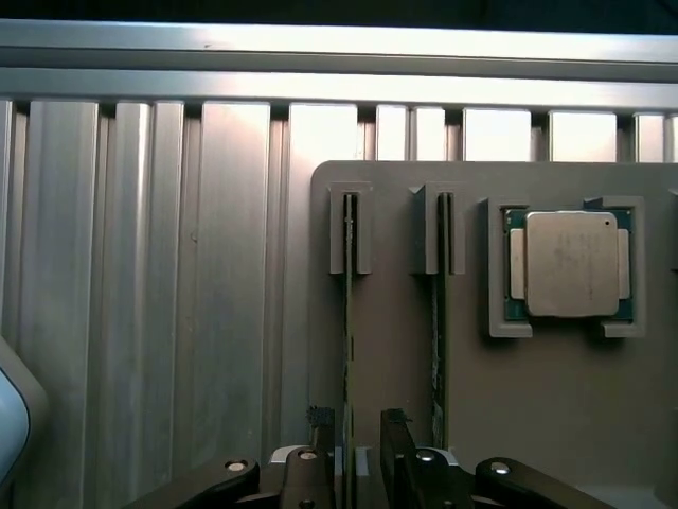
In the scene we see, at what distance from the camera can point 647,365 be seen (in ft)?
0.589

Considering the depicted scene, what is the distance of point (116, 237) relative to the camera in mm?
191

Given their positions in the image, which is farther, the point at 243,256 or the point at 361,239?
the point at 243,256

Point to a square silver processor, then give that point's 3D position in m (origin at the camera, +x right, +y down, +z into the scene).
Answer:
[569,264], at (0.093, 0.002, 0.166)

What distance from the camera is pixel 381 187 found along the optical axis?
183 mm

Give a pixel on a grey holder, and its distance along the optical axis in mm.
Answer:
(402, 319), 180 mm

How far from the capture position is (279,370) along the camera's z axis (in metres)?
0.188

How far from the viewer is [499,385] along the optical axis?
17.9 cm

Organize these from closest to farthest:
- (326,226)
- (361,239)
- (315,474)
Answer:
(315,474) < (361,239) < (326,226)

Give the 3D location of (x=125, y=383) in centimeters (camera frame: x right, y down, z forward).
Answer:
(-9.7, 5.6, 18.8)

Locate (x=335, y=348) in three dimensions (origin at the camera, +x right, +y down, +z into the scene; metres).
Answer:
(-0.001, 0.039, 0.182)

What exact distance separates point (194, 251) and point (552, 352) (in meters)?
0.165

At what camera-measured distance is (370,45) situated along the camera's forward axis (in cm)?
19.2

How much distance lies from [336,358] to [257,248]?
60 millimetres

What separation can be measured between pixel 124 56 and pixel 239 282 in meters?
0.119

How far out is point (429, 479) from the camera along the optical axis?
95 mm

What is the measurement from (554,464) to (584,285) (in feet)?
0.260

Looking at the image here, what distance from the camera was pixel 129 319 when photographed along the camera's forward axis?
0.190 m

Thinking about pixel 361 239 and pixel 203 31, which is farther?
pixel 203 31
